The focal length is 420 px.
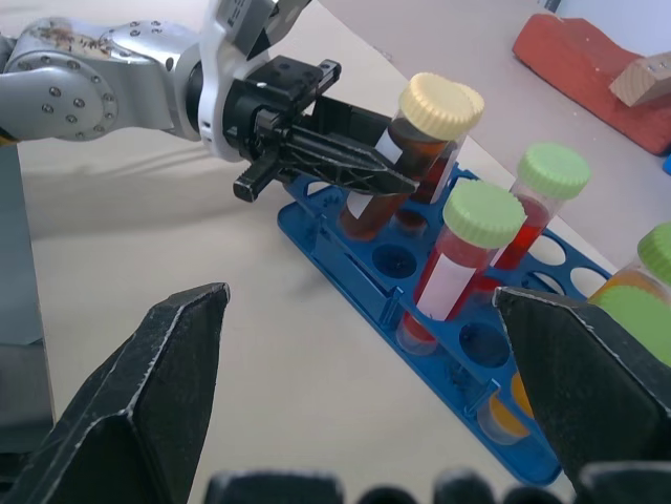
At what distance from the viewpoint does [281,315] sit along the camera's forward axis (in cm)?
27.3

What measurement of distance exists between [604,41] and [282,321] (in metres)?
0.57

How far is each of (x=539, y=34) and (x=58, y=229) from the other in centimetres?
58.6

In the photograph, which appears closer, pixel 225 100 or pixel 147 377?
pixel 147 377

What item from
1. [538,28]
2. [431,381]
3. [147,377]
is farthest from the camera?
[538,28]

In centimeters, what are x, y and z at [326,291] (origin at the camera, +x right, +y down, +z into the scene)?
(-0.2, 2.8, 28.9)

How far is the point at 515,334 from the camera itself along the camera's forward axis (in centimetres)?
9.4

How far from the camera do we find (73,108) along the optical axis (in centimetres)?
22.9

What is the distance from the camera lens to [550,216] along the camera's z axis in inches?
9.00

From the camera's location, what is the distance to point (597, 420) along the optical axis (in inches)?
2.67

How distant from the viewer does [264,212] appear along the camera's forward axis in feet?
1.06

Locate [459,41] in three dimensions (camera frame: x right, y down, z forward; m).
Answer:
(0.180, -0.291, 0.571)

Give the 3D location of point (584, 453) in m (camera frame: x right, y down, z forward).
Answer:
(0.044, 0.035, 0.071)

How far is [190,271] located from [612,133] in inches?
19.63

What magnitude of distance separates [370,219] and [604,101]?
1.316 feet

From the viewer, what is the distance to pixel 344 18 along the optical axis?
21.85 inches

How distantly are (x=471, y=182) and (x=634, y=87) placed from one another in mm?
396

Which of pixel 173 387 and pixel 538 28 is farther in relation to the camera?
pixel 538 28

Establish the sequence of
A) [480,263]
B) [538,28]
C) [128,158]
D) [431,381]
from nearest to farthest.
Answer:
[480,263] < [431,381] < [128,158] < [538,28]

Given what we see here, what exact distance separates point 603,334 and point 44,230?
12.92 inches

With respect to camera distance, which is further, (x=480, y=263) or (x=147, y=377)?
(x=480, y=263)

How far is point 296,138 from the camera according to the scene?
0.22 metres

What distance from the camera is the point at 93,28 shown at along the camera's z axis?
231mm
